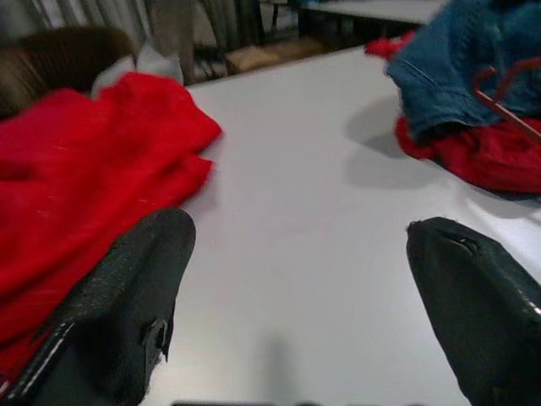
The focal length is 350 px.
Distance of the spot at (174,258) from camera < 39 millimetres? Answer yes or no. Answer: no
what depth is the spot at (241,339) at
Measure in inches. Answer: 8.9 inches
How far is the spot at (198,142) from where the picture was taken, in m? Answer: 0.422 metres
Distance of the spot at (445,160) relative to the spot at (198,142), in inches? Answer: 11.0 inches
